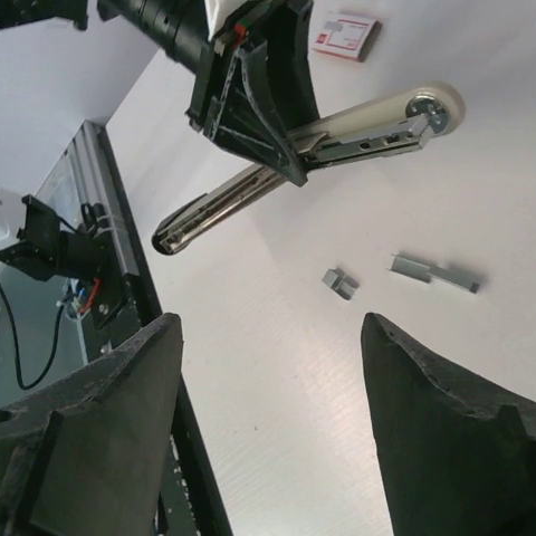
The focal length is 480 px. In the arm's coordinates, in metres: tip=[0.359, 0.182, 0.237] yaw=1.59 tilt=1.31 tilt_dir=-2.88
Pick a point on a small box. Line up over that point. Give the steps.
Small box: at (343, 39)
Going straight down, the gripper lands at: (505, 376)
Offset right in the picture ≈ -0.096 m
Offset up in the picture ≈ 0.326 m
Picture right, in the arm's axes = (cos(yaw), sin(yaw)) = (cos(1.59), sin(1.59)) = (-0.019, 1.000)
Picture up, in the arm's axes = (-sin(yaw), cos(yaw)) = (-1.000, -0.019)
Move = offset right × picture right + offset up × picture up = -0.096 × (-0.019, 1.000) + 0.326 × (-1.000, -0.019) = (-0.324, -0.102) m
Goal = tip + move = (0.359, 0.182) + (-0.324, -0.102) = (0.035, 0.080) m
Distance to move = √((-0.324)² + (-0.102)²) = 0.340 m
Already lined up (within 0.02 m)? 0.340 ≥ 0.02, so no
